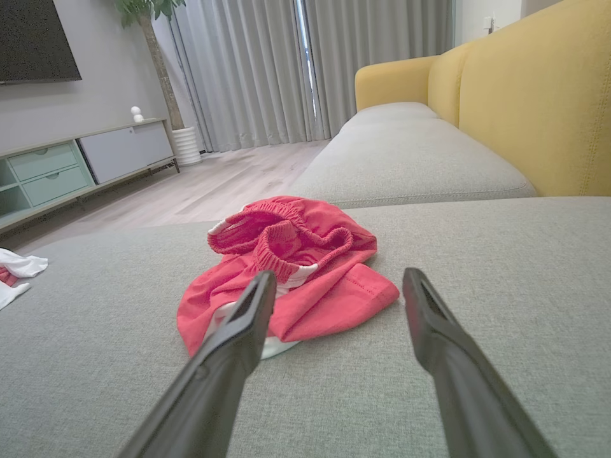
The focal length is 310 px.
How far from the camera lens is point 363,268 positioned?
0.256 meters

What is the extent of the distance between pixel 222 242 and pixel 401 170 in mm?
508

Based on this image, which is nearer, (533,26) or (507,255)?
(507,255)

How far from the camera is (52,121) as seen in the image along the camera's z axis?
243.9cm

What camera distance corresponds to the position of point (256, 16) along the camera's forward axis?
3.519m

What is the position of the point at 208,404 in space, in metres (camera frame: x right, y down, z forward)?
(-0.020, 0.036, 0.063)

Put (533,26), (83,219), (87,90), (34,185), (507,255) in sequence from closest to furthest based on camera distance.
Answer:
1. (507,255)
2. (533,26)
3. (34,185)
4. (83,219)
5. (87,90)

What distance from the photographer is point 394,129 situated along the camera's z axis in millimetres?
1212

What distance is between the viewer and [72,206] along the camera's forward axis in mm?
2551

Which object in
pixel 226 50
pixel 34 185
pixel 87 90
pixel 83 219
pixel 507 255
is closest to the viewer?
pixel 507 255

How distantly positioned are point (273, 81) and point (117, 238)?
11.872 feet

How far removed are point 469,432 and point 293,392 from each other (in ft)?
0.537

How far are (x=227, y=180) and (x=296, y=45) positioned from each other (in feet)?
6.329

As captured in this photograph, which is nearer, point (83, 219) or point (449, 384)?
point (449, 384)

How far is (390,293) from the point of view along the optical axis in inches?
9.48

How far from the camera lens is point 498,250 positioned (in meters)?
0.298

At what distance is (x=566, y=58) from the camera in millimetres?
540

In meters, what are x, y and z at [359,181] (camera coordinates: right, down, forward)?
(0.121, -0.105, 0.698)

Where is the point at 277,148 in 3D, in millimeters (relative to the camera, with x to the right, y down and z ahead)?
(-314, -911, 3698)

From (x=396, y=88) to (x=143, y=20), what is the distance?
240.1 cm

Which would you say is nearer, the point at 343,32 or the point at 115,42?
the point at 115,42

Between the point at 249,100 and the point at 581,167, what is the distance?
380.2cm

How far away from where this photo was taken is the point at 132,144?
2.661 metres
